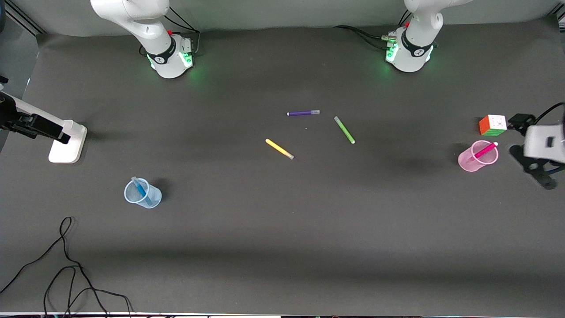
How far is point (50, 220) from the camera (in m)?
1.071
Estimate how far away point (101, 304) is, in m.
0.957
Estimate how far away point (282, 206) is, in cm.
105.1
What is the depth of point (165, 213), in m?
1.052
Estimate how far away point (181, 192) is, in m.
1.082
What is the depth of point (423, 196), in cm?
103.8
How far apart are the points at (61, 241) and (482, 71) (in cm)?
177.9
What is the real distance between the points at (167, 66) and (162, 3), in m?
0.300
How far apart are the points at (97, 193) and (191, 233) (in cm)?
41.1
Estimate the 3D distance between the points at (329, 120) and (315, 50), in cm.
34.7
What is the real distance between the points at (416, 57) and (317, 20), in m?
0.469
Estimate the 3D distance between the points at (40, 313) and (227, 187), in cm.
73.5
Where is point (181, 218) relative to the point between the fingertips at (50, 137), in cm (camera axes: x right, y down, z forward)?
16.8, 26.5, 38.4
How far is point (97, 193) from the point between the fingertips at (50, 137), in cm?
50.3
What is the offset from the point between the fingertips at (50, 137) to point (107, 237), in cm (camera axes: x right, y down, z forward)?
-9.6, 33.1, 37.2
